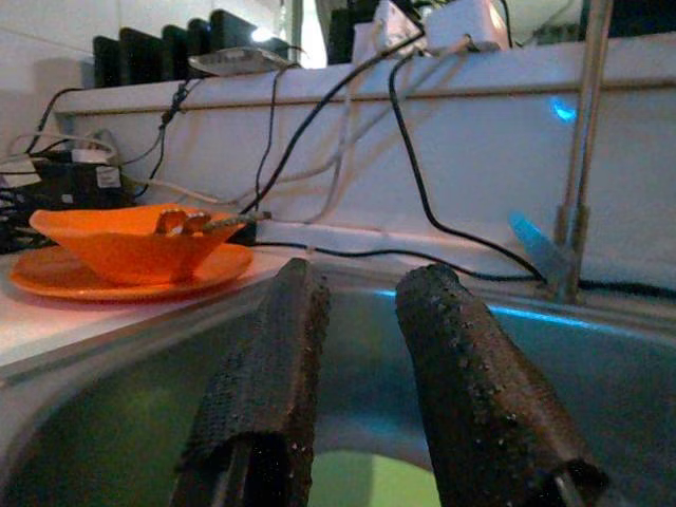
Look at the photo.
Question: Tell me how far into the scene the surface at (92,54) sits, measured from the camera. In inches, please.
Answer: 34 inches

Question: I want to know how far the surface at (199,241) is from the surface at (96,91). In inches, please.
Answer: 22 inches

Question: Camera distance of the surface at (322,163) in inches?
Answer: 21 inches

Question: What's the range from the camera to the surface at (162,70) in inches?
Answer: 30 inches

